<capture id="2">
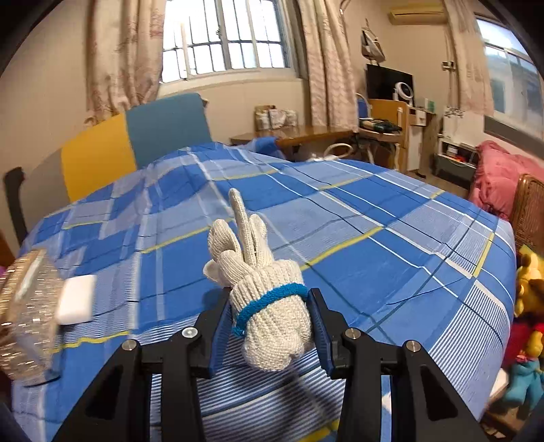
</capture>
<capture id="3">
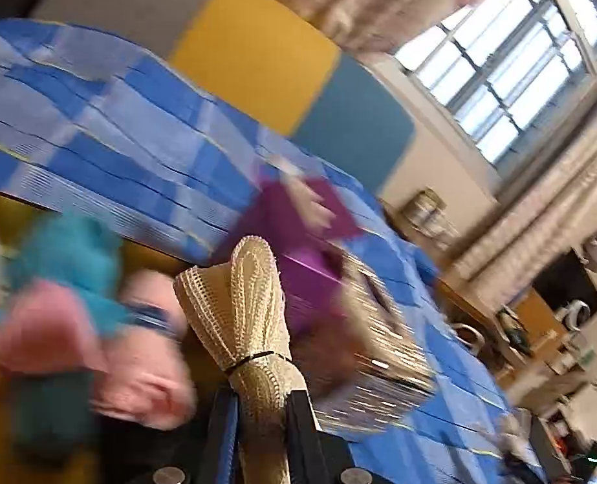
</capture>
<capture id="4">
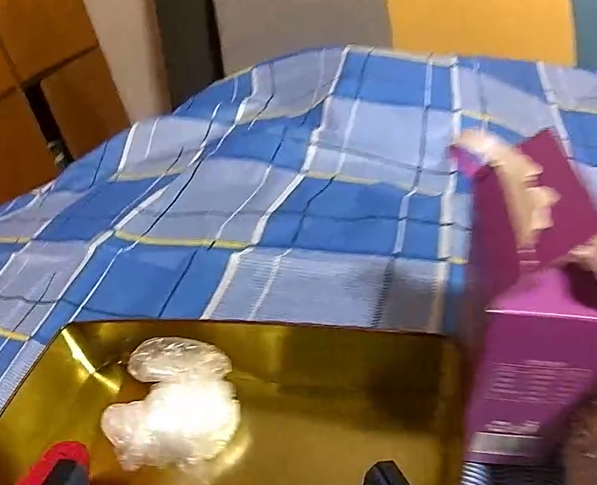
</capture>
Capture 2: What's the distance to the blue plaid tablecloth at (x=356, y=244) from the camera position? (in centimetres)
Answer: Roughly 24.8 centimeters.
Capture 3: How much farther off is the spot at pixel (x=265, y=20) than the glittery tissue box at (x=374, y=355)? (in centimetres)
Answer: About 65.4 centimeters.
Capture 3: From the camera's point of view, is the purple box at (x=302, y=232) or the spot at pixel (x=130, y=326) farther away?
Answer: Probably the purple box at (x=302, y=232).
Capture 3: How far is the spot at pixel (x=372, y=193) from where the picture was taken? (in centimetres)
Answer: Maybe 126.6 centimeters.
